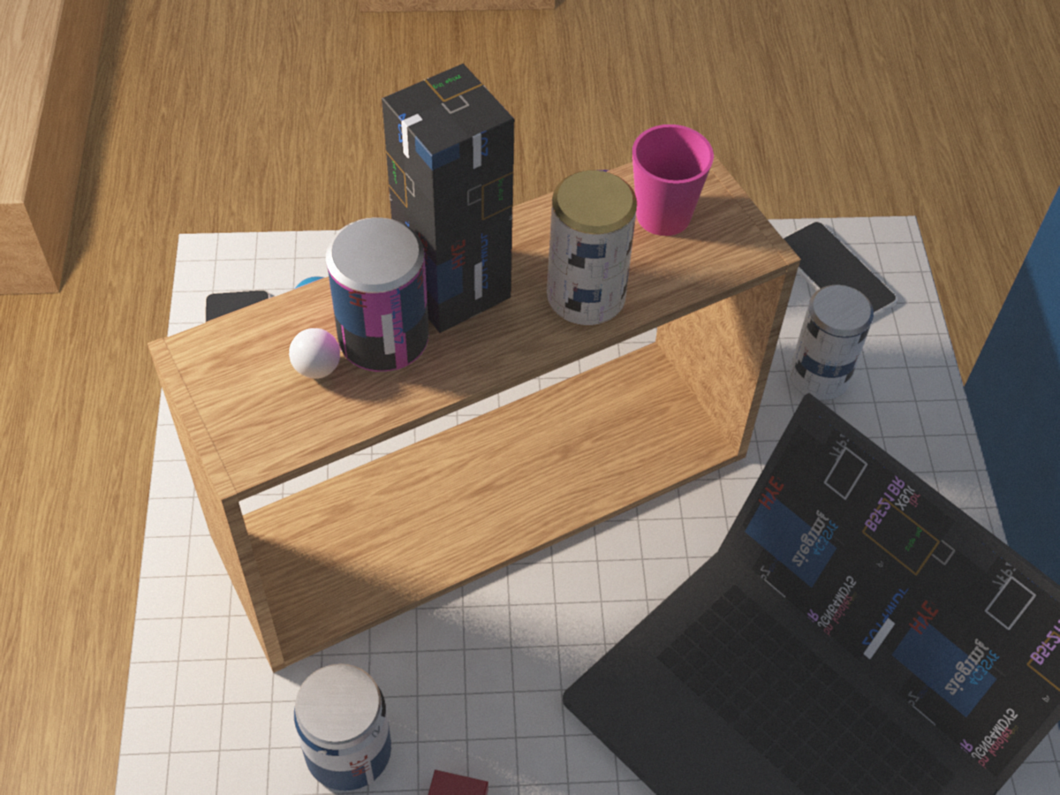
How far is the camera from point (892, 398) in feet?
5.015

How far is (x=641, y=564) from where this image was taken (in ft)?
4.614

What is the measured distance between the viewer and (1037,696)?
47.88 inches

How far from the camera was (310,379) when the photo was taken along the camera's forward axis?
1.137m

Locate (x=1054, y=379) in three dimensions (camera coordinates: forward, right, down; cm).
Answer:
(170.0, 62.8, -2.2)

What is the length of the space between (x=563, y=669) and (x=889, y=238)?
26.36 inches

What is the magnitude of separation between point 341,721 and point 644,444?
45.4cm

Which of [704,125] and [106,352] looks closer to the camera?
[106,352]

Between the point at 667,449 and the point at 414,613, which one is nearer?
the point at 414,613

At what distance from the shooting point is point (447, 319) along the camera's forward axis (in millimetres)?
1157

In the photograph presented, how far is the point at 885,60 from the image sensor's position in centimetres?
290.0

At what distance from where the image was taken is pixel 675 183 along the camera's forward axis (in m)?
1.164

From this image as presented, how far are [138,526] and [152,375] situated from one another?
292mm

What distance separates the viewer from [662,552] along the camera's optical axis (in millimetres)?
1414

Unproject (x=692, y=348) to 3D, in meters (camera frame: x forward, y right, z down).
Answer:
(1.465, 0.168, -0.051)

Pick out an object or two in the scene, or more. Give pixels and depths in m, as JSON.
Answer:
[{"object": "laptop", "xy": [836, 642], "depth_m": 1.342}, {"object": "phone", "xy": [836, 265], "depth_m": 1.624}]

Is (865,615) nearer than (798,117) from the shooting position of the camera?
Yes

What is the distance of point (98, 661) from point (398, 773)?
98.1 cm
